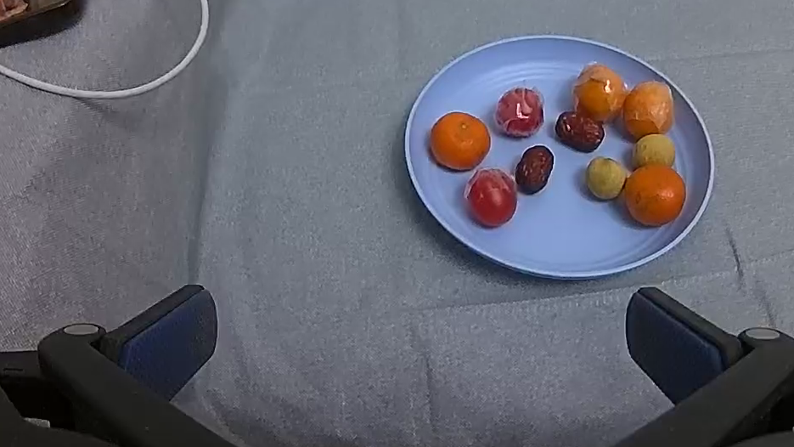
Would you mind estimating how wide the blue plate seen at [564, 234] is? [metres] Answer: 0.202 metres
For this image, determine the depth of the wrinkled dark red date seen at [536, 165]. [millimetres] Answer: 390 millimetres
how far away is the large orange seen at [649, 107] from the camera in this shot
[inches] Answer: 15.9 inches
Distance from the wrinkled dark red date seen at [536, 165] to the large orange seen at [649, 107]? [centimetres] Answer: 8.9 centimetres
